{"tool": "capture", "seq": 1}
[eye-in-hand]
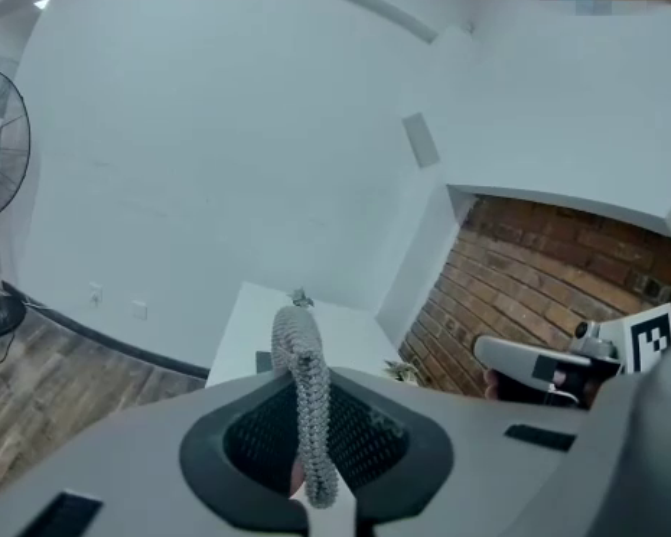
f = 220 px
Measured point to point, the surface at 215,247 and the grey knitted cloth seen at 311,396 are 0.92 m apart.
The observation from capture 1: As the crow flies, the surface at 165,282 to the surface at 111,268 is 0.31 m.
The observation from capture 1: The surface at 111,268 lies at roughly 0.74 m from the camera.
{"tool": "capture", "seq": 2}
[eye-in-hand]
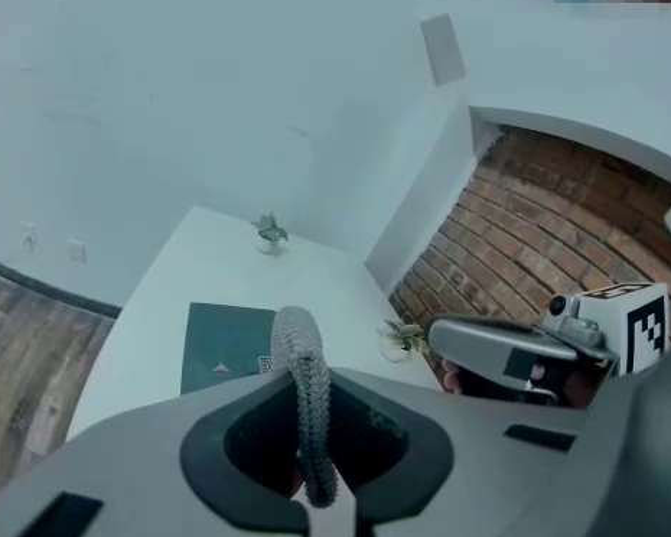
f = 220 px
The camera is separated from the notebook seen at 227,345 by 0.26 m.
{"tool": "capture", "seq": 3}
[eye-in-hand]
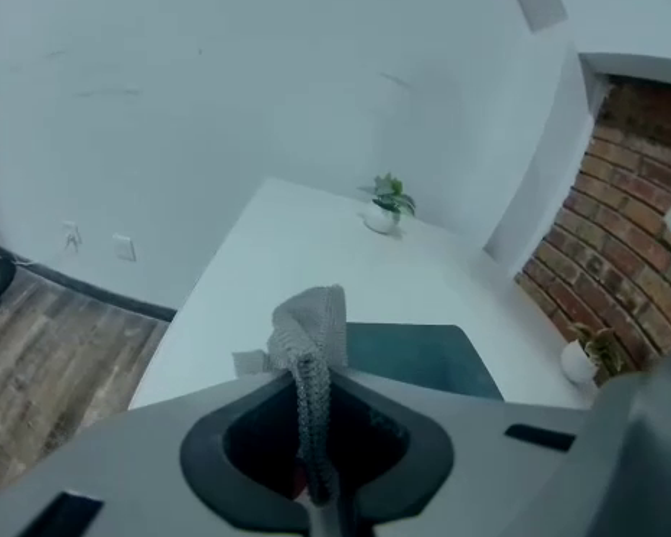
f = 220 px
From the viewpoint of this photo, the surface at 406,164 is 0.55 m away.
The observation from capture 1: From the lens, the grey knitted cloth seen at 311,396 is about 0.09 m away.
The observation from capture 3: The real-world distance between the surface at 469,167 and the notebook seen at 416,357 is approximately 0.64 m.
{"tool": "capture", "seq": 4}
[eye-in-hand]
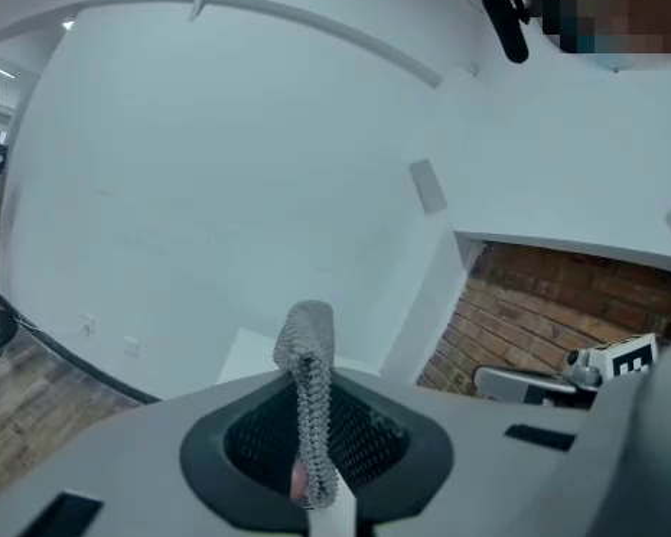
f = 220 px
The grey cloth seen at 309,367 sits 0.09 m from the camera.
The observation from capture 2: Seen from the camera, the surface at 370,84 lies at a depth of 0.59 m.
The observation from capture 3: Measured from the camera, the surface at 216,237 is 0.60 m away.
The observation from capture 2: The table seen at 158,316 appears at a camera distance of 0.24 m.
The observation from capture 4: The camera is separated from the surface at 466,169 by 0.90 m.
